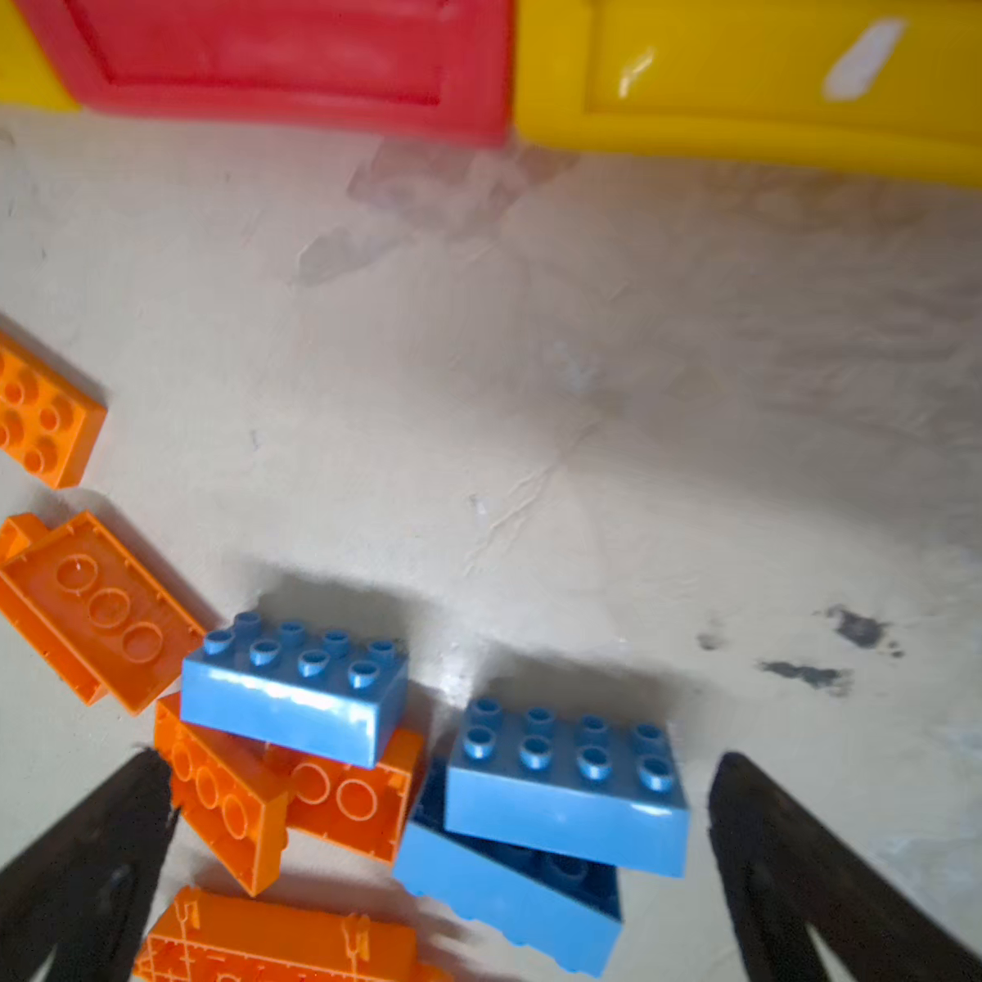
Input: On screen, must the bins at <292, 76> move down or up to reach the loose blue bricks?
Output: down
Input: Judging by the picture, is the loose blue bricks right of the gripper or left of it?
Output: left
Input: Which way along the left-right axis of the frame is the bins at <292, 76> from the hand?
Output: left
